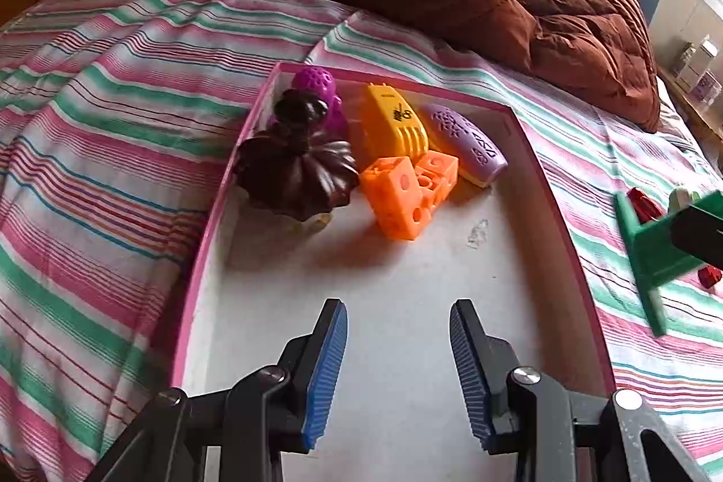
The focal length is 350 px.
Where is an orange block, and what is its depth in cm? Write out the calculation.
Position in the image: (404, 193)
Endpoints: (406, 157), (418, 235)
Size in the image = √((418 − 406)² + (235 − 157)²) = 79 px
True size ≈ 4.0 cm
Depth = focal length × true size / size in the image = 350 × 4.0 / 79 = 17.7 cm
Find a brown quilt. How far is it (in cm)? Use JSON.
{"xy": [584, 40], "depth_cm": 41.0}
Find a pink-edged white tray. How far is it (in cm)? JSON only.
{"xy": [397, 479], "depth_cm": 11.6}
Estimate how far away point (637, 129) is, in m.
0.453
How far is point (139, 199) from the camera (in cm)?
16.6
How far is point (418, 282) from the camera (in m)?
0.179
